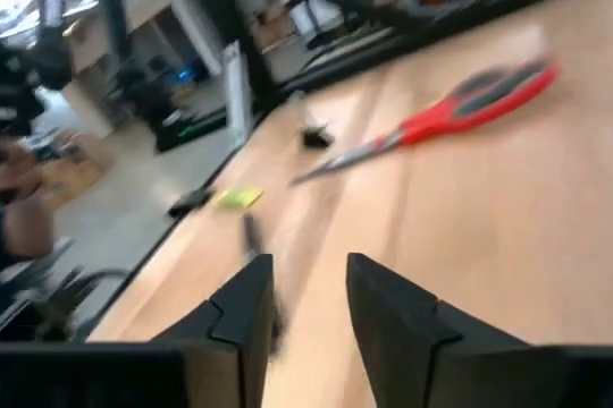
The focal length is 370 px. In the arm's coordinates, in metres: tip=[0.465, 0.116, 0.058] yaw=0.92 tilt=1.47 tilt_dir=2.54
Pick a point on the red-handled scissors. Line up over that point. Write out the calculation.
Red-handled scissors: pixel (500, 88)
Going straight down, the gripper lands at: (385, 393)
Error right in the image ≈ 0.138 m
Error up in the image ≈ 0.164 m
Image right, in the arm's axes = (cos(yaw), sin(yaw)) = (cos(0.92), sin(0.92)) = (0.606, 0.796)
Image up, in the arm's axes = (-sin(yaw), cos(yaw)) = (-0.796, 0.606)
Move = error right · image right + error up · image up = 0.138 · (0.606, 0.796) + 0.164 · (-0.796, 0.606) = (-0.047, 0.209) m
Target = tip + move = (0.465, 0.116) + (-0.047, 0.209) = (0.418, 0.325) m
Length of the move = √((-0.047)² + 0.209²) = 0.214 m
Lined up before moving (within 0.02 m)? 0.214 ≥ 0.02, so no
